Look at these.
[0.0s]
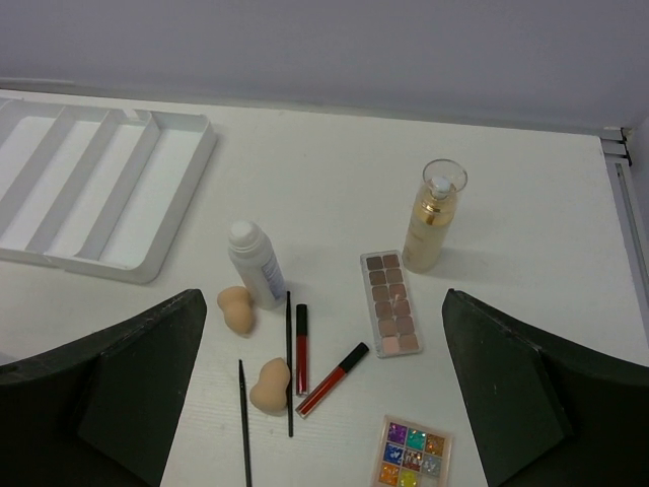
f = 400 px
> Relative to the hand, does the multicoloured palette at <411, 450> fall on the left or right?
Right
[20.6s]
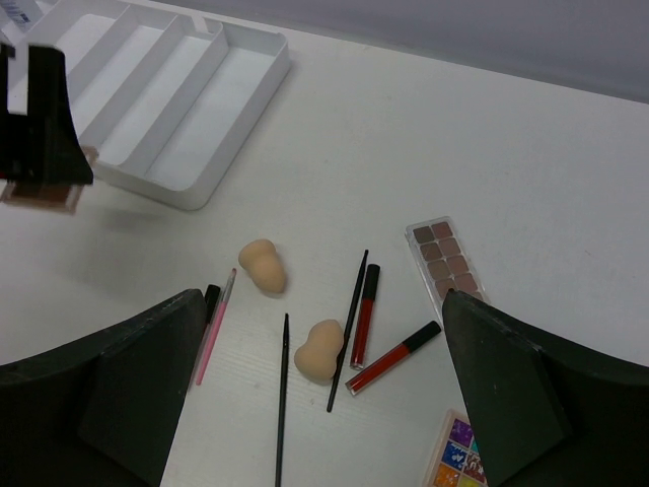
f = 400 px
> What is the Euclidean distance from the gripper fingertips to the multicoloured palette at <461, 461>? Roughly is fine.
About 27 centimeters
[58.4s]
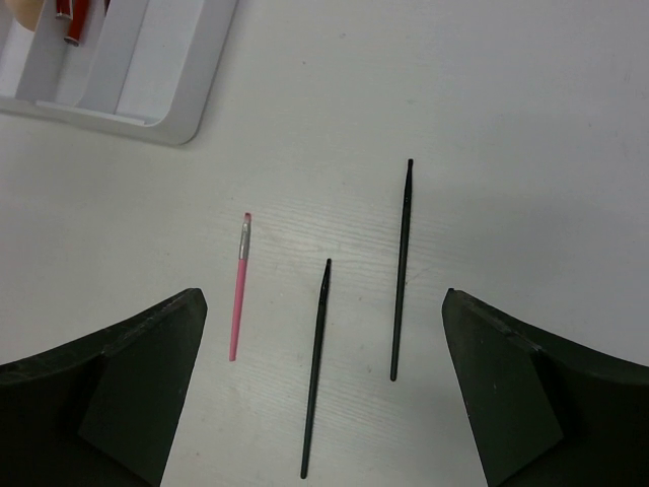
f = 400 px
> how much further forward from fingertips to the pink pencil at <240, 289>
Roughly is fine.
About 10 centimeters
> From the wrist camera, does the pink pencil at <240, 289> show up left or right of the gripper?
Left
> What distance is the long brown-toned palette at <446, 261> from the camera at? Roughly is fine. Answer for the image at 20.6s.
About 41 centimeters
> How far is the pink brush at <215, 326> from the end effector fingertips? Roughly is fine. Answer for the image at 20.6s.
About 27 centimeters
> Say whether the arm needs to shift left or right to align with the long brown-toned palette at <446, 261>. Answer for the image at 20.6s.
Right
